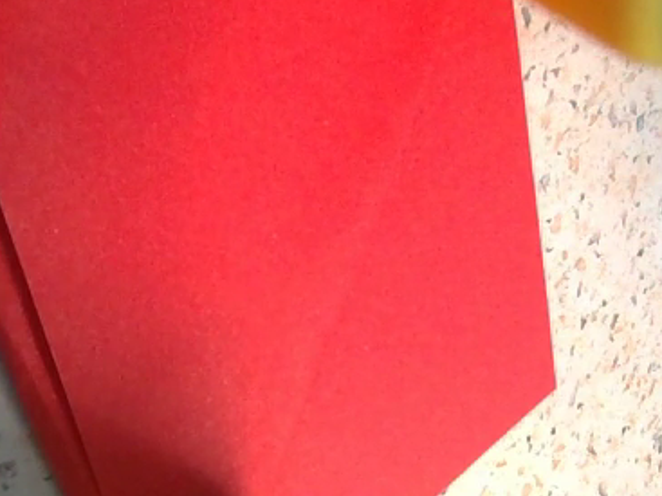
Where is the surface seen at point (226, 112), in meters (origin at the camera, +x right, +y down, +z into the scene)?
(-0.012, -0.016, 0.083)

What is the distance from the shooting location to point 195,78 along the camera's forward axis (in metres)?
0.079

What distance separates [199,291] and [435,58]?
0.165 feet

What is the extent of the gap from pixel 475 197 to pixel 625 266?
5.5 cm

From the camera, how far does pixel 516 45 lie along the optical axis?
120 millimetres

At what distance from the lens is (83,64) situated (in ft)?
0.229

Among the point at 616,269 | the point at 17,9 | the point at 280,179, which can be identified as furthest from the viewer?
the point at 616,269

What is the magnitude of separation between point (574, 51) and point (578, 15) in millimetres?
50

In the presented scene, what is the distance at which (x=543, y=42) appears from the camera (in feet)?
0.412

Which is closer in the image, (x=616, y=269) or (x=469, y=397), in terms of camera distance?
(x=469, y=397)

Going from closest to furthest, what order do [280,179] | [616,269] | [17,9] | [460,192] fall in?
1. [17,9]
2. [280,179]
3. [460,192]
4. [616,269]

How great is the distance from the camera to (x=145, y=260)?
0.077 metres

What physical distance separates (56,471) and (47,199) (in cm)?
3.0

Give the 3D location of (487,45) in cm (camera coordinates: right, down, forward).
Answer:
(2.4, -3.1, 11.5)

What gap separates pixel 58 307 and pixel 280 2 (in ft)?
0.147

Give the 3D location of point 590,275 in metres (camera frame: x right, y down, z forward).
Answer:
(0.051, 0.006, 0.146)

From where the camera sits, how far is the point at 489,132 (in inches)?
4.65

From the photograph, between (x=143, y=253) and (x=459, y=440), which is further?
(x=459, y=440)

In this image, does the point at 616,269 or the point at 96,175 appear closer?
the point at 96,175

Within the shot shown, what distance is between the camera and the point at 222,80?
0.269 feet

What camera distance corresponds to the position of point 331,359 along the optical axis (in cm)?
10.0

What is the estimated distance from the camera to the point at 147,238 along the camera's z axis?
0.253ft
